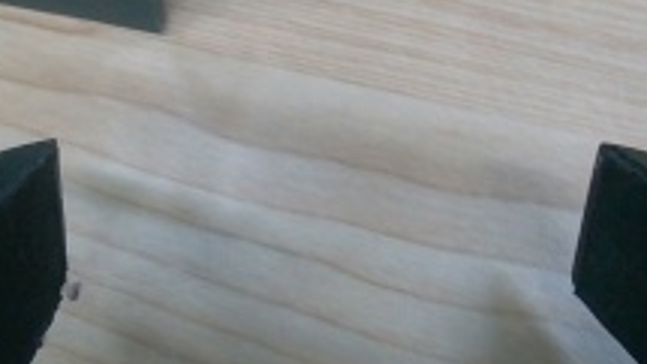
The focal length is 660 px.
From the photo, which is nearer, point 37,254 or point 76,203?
point 37,254

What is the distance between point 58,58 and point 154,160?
0.04 metres

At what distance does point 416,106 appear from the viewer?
0.443 feet

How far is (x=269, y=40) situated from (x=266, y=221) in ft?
0.14

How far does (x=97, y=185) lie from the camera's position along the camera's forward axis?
0.12 m

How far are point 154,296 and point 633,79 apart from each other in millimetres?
105

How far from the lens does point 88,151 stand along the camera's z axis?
0.13 metres

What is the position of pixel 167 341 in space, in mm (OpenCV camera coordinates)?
(-27, 27, 111)

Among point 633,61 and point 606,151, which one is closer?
point 606,151

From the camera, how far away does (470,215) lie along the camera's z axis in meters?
0.12

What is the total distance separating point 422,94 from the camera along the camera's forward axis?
0.448 ft

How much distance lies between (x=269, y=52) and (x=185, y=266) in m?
0.05

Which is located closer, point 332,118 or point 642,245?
point 642,245

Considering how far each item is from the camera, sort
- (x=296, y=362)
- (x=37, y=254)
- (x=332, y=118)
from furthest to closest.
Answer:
(x=332, y=118) > (x=296, y=362) > (x=37, y=254)

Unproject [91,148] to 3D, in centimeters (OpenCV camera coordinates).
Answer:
(-4.7, -0.7, 12.7)

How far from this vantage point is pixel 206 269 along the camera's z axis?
0.385 ft

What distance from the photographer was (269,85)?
0.445ft

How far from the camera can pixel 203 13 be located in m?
0.14

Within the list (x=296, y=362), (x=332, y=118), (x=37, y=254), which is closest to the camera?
(x=37, y=254)

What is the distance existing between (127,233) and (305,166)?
0.04 meters

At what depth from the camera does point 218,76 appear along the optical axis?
0.447 feet

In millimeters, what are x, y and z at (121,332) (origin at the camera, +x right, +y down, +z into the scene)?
(-35, 26, 111)

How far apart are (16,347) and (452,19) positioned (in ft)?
0.36
